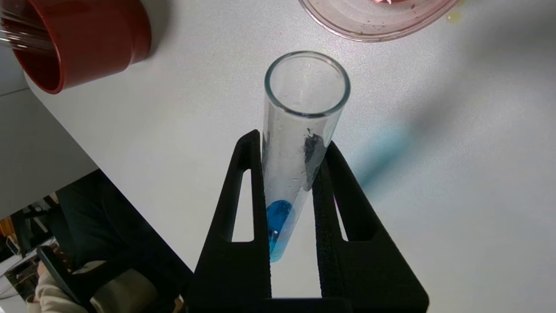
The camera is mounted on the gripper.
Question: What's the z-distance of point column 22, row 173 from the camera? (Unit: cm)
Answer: approx. 66.5 centimetres

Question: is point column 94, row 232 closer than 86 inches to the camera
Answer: yes

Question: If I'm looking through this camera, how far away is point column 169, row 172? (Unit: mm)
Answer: approx. 381 millimetres

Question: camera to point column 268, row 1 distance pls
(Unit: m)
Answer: approx. 0.220 metres

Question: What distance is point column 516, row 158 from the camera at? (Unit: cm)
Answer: approx. 18.4 centimetres

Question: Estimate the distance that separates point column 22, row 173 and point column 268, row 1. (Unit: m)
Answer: approx. 0.723 metres

